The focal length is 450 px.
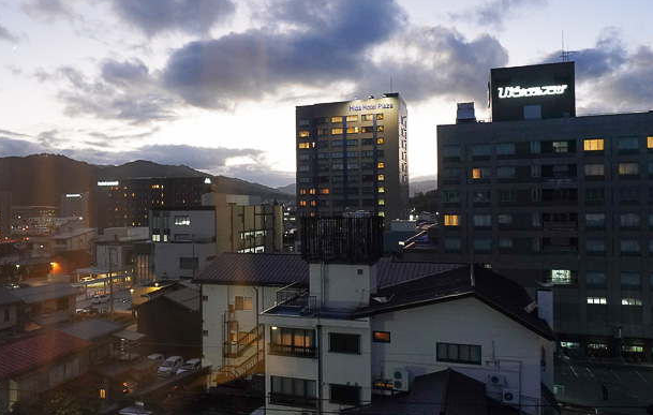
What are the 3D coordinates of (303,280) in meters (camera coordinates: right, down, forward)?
(-1.44, 4.56, 27.83)

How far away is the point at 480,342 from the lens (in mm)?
18470

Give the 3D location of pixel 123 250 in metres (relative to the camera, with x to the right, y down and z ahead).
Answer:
(-29.35, 6.32, 64.05)

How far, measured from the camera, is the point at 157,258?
48940 millimetres

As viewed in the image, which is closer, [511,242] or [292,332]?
[292,332]

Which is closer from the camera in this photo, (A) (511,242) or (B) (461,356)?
(B) (461,356)

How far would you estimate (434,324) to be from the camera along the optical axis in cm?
1902

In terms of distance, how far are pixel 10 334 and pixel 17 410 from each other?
18.0 meters

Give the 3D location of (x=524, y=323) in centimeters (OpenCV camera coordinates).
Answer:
(752, 445, 1749)

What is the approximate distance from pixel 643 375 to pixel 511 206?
16.3 metres

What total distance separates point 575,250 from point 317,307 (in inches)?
1159

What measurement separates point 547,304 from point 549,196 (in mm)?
20469

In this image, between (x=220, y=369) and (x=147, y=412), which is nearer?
(x=147, y=412)

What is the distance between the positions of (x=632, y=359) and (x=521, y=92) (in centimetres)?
2564

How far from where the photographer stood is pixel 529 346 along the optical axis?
17.9 meters

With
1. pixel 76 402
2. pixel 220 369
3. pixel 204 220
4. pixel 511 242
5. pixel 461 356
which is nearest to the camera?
pixel 461 356

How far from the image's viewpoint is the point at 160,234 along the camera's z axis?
171 feet

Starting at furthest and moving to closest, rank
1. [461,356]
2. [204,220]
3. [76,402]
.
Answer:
[204,220] → [76,402] → [461,356]

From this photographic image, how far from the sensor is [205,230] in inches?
1962

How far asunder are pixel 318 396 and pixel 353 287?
16.4 feet

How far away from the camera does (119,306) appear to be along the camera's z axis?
44.0 m

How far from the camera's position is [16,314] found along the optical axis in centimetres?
3570

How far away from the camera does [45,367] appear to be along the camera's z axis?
23777 mm
